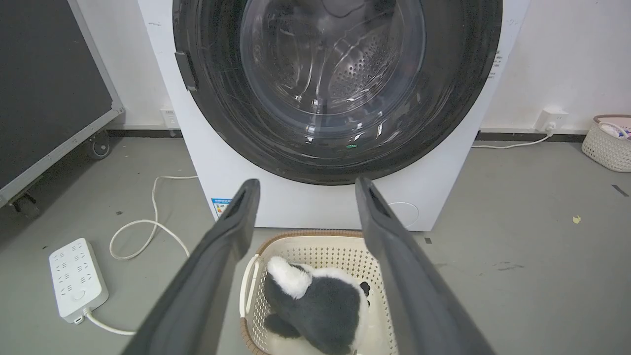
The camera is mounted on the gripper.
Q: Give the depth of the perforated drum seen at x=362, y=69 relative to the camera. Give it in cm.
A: Roughly 45.2cm from the viewpoint.
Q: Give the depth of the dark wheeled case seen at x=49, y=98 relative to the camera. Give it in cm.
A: Roughly 75.8cm from the viewpoint.
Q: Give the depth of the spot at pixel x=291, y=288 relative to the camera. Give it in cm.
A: Roughly 45.2cm from the viewpoint.
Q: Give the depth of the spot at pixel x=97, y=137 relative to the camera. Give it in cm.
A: Roughly 101.5cm from the viewpoint.
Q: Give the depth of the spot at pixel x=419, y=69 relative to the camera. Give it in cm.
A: Roughly 41.8cm from the viewpoint.
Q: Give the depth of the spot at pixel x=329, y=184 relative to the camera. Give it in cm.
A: Roughly 51.4cm from the viewpoint.
